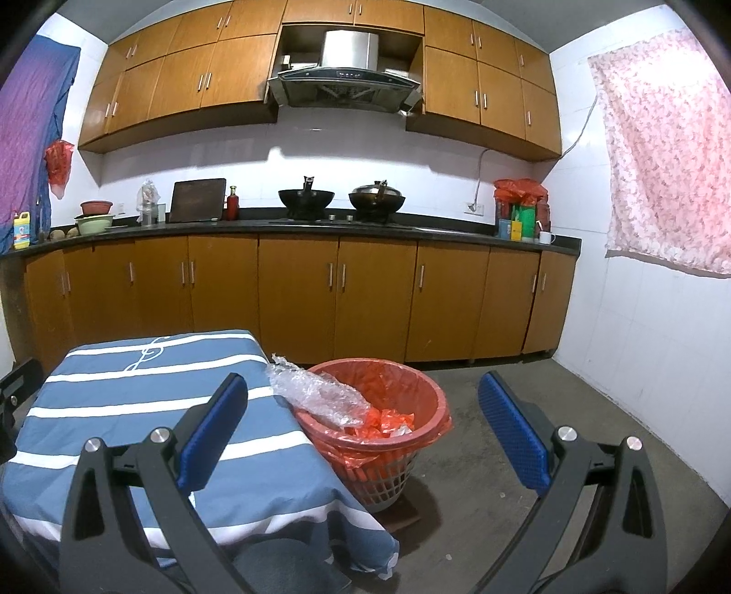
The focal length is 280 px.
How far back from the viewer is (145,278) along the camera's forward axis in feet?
3.85

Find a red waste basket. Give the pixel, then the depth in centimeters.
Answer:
(402, 438), 36.4 centimeters

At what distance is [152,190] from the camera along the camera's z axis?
1.35 m

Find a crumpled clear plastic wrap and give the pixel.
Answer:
(315, 392)

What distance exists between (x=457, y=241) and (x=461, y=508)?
117.2cm

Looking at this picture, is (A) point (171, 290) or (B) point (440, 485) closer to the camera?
(B) point (440, 485)

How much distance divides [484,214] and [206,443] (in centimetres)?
214.3

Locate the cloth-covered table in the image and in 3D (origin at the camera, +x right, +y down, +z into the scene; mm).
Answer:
(136, 389), at (-424, 170, 376)

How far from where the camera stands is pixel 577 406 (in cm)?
108.7

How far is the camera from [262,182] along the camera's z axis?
64.88 inches

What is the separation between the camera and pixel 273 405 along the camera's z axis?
1.390 ft

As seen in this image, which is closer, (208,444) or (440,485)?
(208,444)

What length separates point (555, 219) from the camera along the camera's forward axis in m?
1.63

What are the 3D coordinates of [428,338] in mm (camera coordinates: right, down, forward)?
(347, 215, 1463)

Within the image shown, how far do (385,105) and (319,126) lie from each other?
1.511 ft

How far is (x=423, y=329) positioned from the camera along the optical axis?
1.44m

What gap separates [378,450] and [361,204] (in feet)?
4.40

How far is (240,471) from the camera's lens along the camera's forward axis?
10.78 inches

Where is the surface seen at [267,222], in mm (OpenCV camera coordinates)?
(-471, -370, 1291)
